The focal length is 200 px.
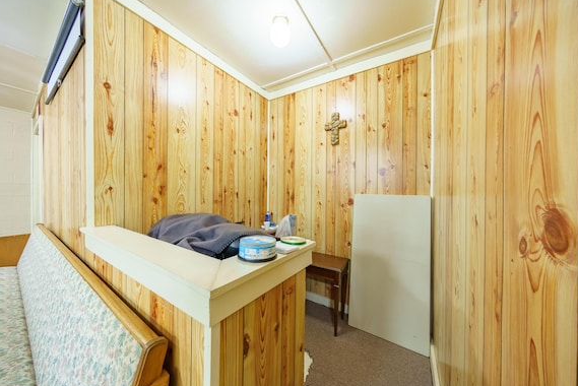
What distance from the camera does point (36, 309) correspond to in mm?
1155

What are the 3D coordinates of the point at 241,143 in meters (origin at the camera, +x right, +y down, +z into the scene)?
(-0.50, -0.52, 2.14)

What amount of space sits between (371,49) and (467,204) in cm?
160

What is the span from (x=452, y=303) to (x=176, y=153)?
6.30 ft

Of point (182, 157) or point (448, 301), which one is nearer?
point (448, 301)

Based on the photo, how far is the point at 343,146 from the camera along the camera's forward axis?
1.98 m

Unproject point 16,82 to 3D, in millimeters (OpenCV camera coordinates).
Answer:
(-2885, -1170, 2161)

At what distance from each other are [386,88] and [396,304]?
1.82 m

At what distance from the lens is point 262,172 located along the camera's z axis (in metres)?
2.41

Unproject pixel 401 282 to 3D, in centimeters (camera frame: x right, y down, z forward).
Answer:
(90, 71, 158)

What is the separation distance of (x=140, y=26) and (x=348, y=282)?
256 cm

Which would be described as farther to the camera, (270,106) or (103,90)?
(270,106)

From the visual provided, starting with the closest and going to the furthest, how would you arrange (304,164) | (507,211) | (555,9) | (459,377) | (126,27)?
(555,9) < (507,211) < (459,377) < (126,27) < (304,164)

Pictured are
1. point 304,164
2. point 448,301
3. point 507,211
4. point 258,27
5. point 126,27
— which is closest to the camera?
point 507,211

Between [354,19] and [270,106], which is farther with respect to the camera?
[270,106]

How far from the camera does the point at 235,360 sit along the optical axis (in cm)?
58

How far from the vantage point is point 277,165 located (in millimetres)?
2398

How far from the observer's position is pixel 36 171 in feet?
9.06

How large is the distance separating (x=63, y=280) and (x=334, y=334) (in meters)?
1.80

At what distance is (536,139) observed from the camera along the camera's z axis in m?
0.37

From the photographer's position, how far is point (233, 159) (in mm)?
2045

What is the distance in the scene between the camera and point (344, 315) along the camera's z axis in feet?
6.29

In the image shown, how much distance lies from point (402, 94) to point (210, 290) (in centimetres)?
200
